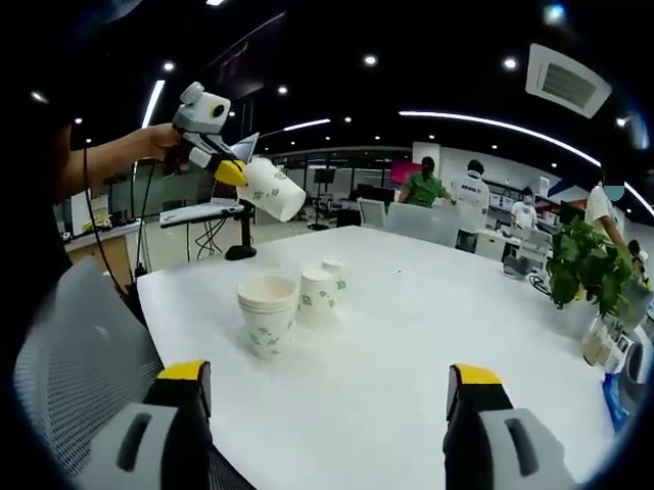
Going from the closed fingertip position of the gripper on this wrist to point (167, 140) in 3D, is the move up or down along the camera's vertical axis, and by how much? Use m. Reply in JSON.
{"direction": "up", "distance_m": 0.245}

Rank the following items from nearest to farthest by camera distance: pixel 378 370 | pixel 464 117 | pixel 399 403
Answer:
pixel 399 403
pixel 378 370
pixel 464 117

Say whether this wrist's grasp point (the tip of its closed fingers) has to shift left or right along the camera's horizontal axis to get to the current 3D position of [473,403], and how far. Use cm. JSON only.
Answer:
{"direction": "right", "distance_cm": 4.7}

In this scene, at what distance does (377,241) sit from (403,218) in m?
0.332

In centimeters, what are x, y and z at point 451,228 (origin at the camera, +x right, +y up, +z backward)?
(67.7, 19.2, -102.8)

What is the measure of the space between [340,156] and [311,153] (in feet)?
2.431

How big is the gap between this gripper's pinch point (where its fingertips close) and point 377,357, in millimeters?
188

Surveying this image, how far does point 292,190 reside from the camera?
273 mm

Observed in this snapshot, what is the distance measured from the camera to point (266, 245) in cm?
79.2

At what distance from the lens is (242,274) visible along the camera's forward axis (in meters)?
0.531

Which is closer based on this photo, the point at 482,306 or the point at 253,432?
the point at 253,432

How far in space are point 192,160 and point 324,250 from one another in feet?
1.922

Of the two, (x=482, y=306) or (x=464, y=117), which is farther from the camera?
(x=464, y=117)

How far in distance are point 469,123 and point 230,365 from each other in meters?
4.971

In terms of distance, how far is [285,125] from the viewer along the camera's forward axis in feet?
13.310

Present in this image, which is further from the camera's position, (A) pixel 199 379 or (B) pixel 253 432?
(B) pixel 253 432

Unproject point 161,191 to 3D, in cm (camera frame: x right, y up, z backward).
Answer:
(-446.7, 195.1, -433.1)

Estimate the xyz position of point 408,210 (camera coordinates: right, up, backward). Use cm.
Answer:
(48.1, 31.2, -119.1)

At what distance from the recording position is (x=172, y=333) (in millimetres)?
275

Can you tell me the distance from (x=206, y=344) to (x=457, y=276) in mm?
714

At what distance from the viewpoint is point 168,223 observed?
459mm

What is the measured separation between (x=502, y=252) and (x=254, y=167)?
9.604 ft

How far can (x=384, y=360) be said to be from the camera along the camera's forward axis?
0.279 metres

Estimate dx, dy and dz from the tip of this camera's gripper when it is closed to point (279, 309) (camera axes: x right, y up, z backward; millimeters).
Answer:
(-65, 3, -109)

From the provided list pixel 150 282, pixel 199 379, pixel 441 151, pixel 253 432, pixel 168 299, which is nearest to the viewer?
pixel 199 379

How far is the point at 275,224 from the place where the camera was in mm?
5127

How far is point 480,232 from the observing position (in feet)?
7.177
